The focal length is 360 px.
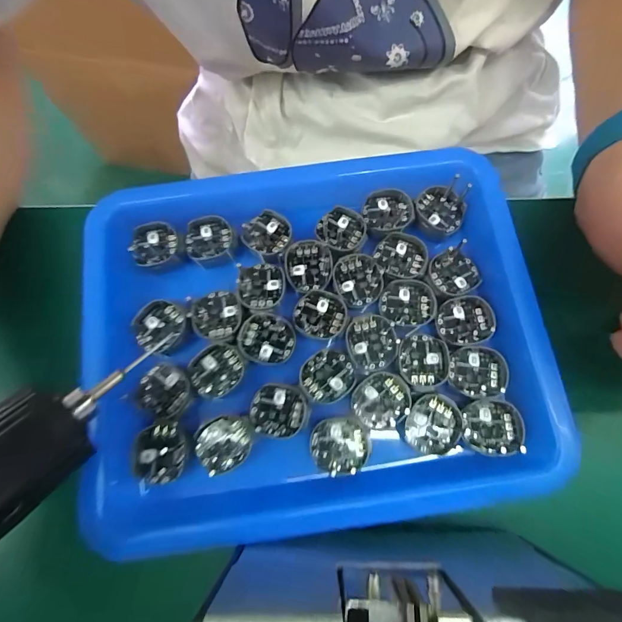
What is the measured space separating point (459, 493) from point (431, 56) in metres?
0.26

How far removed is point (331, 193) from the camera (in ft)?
0.66

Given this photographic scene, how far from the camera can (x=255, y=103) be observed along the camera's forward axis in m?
0.29

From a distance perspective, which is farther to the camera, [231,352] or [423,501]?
[231,352]

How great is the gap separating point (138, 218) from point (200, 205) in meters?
0.03

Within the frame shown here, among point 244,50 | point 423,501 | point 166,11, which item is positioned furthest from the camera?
point 244,50

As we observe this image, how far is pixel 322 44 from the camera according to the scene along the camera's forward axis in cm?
22.1

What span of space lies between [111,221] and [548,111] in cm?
35.8

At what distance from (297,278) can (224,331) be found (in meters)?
0.05

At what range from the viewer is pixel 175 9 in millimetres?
211

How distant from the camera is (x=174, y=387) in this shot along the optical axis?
7.07 inches

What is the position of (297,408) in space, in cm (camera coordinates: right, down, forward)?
(-0.6, 4.7, 17.6)

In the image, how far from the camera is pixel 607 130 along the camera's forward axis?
182mm

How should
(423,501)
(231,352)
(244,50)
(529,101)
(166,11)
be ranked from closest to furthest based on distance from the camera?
(423,501)
(231,352)
(166,11)
(244,50)
(529,101)

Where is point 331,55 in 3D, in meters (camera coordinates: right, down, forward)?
(0.013, -0.163, 0.230)

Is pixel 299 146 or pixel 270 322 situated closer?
pixel 270 322

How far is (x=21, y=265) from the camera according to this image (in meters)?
0.21

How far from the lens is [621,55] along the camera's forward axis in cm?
21.2

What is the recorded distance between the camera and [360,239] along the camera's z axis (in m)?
0.20

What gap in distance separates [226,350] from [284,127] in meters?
0.21

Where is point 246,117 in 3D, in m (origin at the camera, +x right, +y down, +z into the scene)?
(-0.053, -0.162, 0.301)

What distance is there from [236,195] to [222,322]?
0.07 m

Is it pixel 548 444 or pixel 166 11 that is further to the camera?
pixel 166 11
